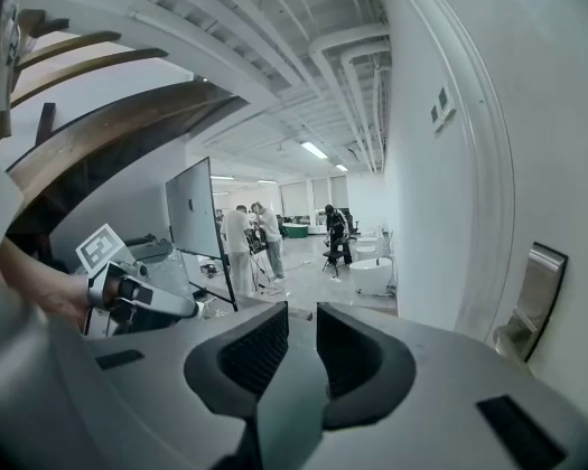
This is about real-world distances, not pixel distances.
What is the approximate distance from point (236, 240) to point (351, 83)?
7.879 feet

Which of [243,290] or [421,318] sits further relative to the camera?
[243,290]

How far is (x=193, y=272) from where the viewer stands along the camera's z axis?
232.8 centimetres

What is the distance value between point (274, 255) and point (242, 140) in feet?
7.76

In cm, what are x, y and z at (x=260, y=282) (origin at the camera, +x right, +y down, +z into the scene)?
(-69.2, 98.6, 343.0)

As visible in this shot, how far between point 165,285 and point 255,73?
185.6cm

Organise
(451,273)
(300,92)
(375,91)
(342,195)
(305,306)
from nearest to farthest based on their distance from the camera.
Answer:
(451,273), (375,91), (300,92), (305,306), (342,195)

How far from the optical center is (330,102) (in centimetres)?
184.0

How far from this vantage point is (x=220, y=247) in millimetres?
1435

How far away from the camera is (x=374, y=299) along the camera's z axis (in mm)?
2395

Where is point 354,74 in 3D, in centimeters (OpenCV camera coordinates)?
(47.5, -126.9, 95.6)

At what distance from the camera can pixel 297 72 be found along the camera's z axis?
1039 mm

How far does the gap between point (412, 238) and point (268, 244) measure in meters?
2.63

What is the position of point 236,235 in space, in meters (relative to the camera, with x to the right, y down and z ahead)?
(-0.865, 0.016, 2.503)

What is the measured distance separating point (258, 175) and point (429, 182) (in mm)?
4229

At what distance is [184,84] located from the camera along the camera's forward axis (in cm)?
83.6

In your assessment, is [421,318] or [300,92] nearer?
[421,318]

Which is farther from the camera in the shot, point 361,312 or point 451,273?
point 451,273

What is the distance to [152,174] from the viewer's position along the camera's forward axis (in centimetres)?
175.7

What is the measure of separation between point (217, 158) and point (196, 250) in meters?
2.53

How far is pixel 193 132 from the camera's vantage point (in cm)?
200.2

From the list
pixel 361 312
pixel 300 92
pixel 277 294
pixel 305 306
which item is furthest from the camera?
pixel 277 294

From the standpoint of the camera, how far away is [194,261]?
92.62 inches
